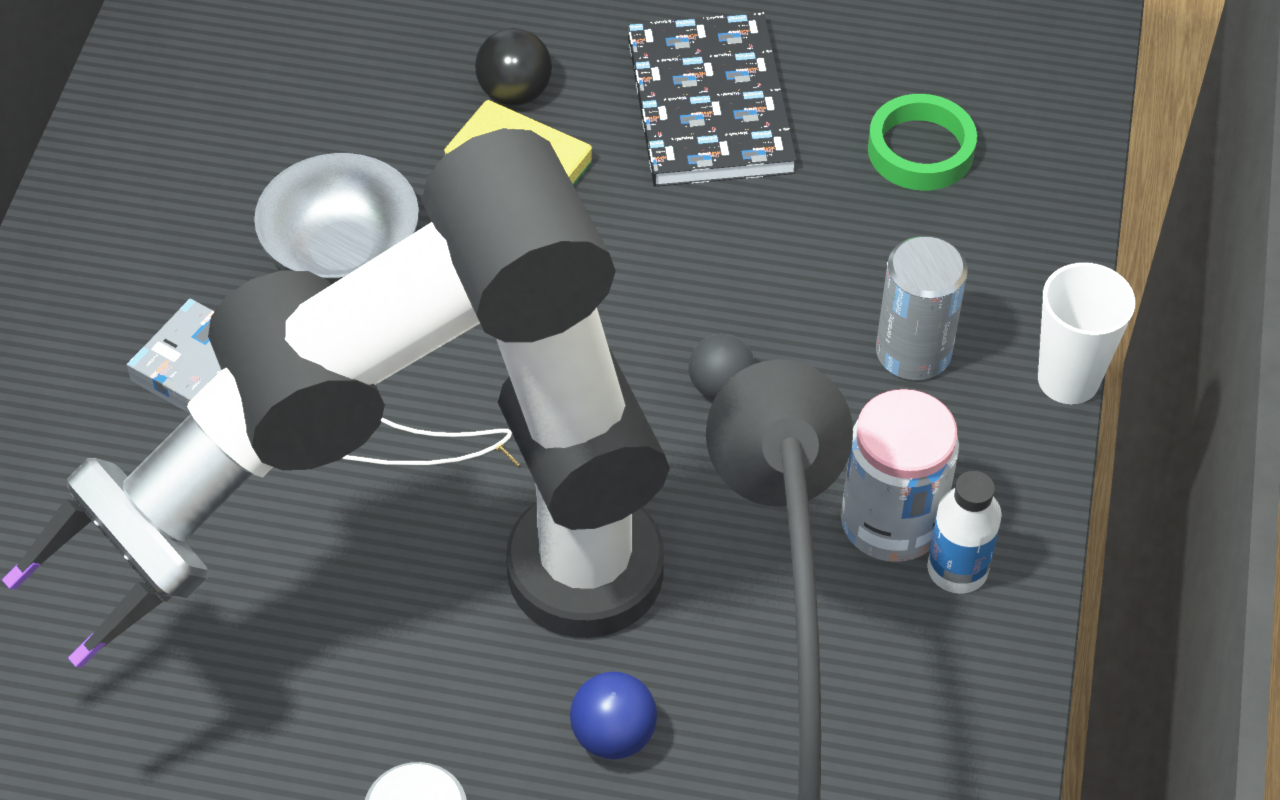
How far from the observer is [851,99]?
228.2cm

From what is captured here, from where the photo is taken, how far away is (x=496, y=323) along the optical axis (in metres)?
1.577

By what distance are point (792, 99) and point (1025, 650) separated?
61.8cm

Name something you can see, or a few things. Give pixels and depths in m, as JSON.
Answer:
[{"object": "box", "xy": [177, 357], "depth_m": 2.065}]

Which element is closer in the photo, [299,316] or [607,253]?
[607,253]

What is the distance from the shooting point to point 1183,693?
2101 millimetres

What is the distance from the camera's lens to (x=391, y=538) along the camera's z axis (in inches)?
78.29

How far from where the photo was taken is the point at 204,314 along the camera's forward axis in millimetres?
2093

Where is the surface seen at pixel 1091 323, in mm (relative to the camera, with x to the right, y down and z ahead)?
(385, -65, 2065)

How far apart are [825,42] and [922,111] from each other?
0.434ft

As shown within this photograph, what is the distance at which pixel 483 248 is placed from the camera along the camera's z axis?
1550 mm

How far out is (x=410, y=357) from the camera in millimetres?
1649

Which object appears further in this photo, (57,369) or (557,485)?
(57,369)

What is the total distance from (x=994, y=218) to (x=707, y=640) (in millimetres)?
517

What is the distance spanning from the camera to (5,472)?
202.4cm

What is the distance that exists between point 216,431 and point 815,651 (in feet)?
1.448

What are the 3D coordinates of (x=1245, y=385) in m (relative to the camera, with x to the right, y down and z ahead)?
(0.507, -0.012, 2.029)

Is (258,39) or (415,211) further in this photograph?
(258,39)
